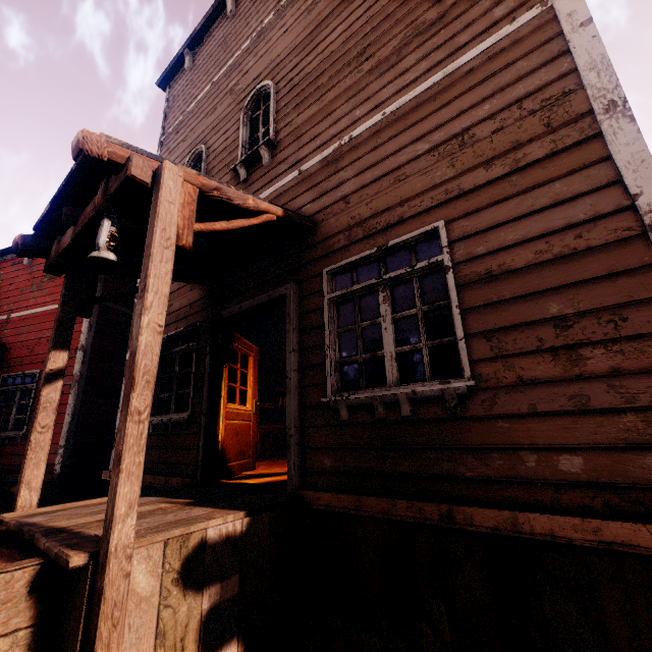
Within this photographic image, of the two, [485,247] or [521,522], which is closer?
[521,522]

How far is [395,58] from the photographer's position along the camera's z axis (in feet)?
12.6

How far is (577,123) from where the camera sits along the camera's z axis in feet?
8.13

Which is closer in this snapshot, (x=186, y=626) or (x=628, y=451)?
(x=628, y=451)

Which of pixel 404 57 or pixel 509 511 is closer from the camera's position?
pixel 509 511

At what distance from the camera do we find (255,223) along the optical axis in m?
3.26

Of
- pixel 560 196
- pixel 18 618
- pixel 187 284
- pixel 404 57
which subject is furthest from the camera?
pixel 187 284

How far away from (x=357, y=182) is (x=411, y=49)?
62.9 inches

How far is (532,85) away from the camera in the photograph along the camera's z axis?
2.75 metres

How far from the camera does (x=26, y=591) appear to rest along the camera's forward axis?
6.14 ft

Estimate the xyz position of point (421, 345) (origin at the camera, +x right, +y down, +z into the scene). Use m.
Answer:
(0.85, 0.18, 2.92)

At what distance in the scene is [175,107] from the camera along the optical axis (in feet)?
27.7

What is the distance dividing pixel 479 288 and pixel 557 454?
4.23 feet

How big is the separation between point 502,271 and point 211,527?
293 cm

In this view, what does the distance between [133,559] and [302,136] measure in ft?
16.5

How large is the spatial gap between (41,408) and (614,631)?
4910 millimetres

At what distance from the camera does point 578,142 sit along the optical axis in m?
2.44

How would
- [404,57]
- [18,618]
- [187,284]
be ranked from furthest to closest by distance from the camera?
[187,284]
[404,57]
[18,618]

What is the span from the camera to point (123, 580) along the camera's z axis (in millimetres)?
1786

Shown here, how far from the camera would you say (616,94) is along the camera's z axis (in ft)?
7.68

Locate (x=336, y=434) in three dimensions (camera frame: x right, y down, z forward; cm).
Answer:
(11, 107, 322)

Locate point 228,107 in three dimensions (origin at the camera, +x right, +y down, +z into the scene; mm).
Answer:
(-1925, -4323, 6449)

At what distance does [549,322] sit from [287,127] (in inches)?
179
